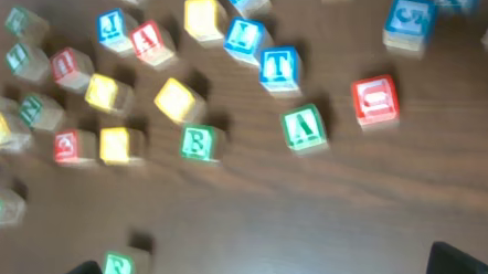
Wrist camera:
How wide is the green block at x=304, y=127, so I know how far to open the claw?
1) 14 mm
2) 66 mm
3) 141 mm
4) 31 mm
4

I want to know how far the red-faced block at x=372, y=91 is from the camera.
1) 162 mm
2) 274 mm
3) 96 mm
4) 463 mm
2

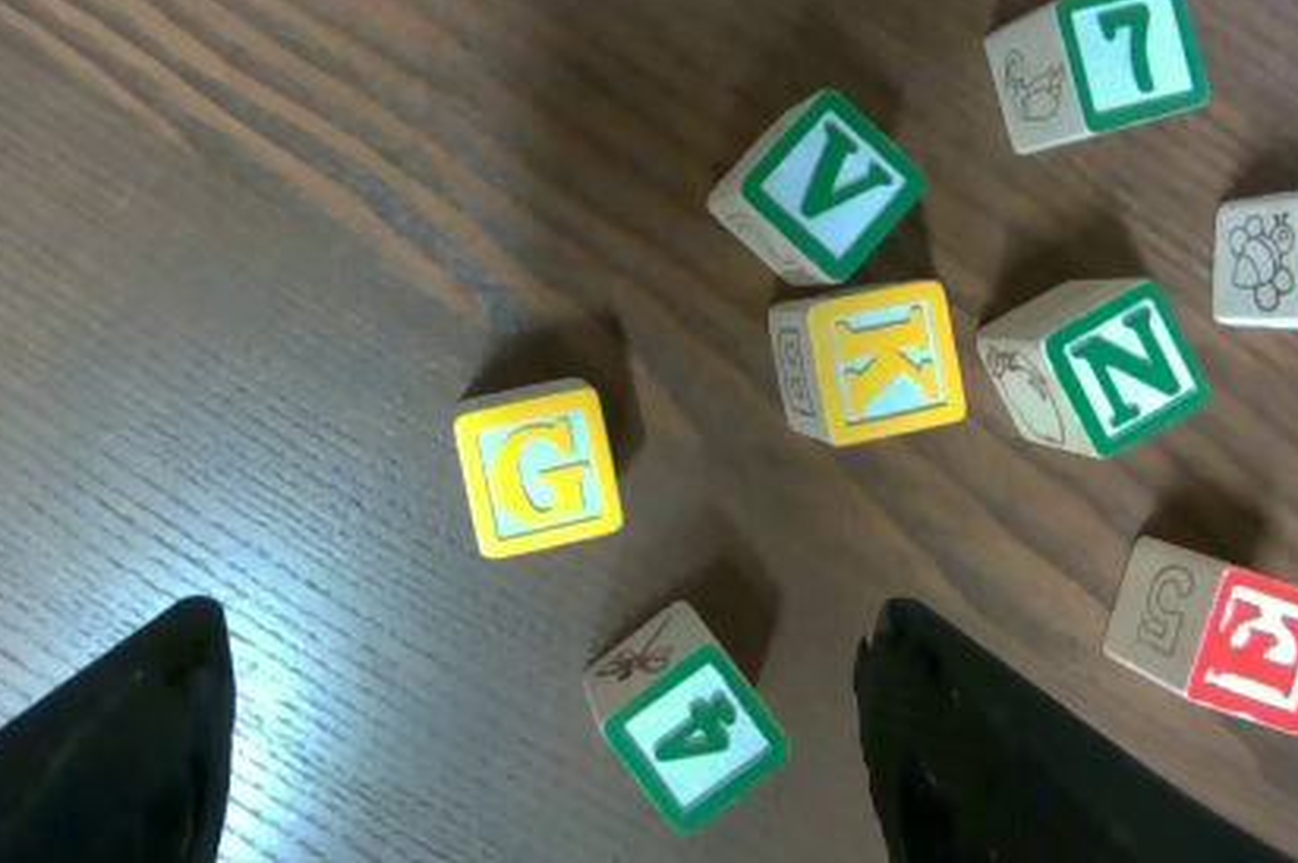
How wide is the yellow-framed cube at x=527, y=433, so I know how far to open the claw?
29 mm.

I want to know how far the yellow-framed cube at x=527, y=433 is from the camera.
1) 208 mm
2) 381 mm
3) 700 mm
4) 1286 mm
1

